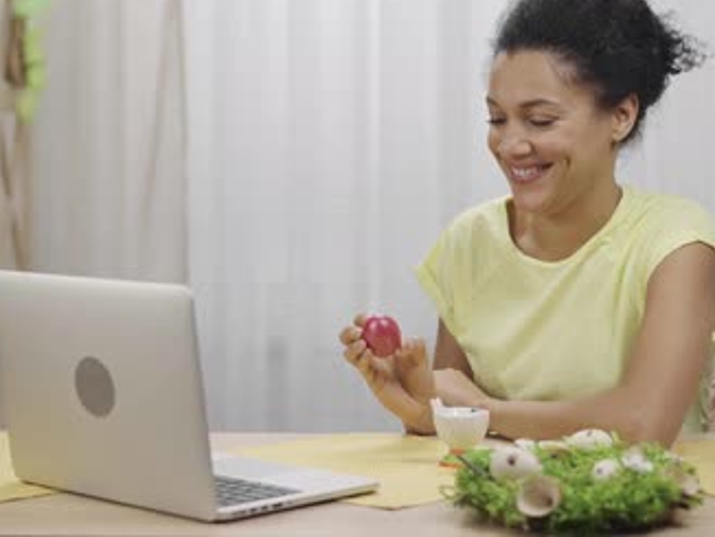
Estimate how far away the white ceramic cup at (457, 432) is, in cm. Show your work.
Edge pixels: (434, 425), (489, 425)
Actual size ~ 6.5 cm
Size in the image = 489 - 434 = 55 px
Focal length ~ 1630 px
Distance = focal length * actual size / size in the image = 1630 * 6.5 / 55 = 192.6 cm
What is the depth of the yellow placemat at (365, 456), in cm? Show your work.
Edge pixels: (238, 452), (446, 453)
Actual size ~ 25.2 cm
Size in the image = sqrt((446 - 238)**2 + (453 - 452)**2) = 208 px
Distance = focal length * actual size / size in the image = 1630 * 25.2 / 208 = 197.5 cm
